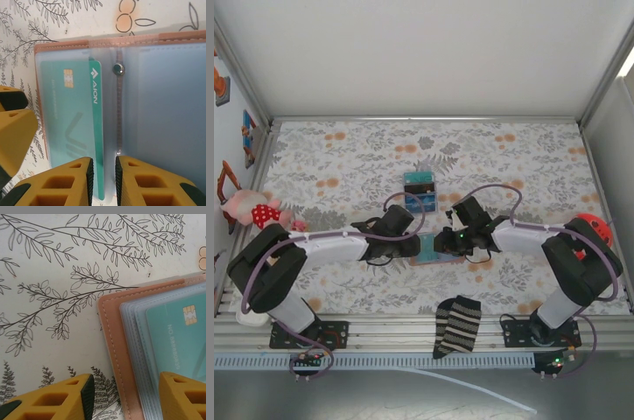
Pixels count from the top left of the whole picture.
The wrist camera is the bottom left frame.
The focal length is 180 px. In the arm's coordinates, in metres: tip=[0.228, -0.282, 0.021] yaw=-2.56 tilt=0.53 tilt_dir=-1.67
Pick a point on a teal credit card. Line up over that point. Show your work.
Teal credit card: pixel (188, 343)
Going straight down, the gripper lands at: (119, 374)
Error right in the image ~ 0.042 m
Error up in the image ~ 0.017 m
Image right, in the arm's axes = (cos(yaw), sin(yaw)) = (cos(-2.56), sin(-2.56)) = (-0.836, -0.549)
Image up, in the arm's axes = (-sin(yaw), cos(yaw)) = (0.549, -0.836)
Move = error right * image right + error up * image up = 0.042 * (-0.836, -0.549) + 0.017 * (0.549, -0.836) = (-0.026, -0.037) m
Target = tip + move = (0.228, -0.282) + (-0.026, -0.037) = (0.202, -0.319) m
Length of the move = sqrt((-0.026)**2 + (-0.037)**2) = 0.045 m
Lined up to begin with (within 0.02 m)? 0.045 >= 0.02, so no
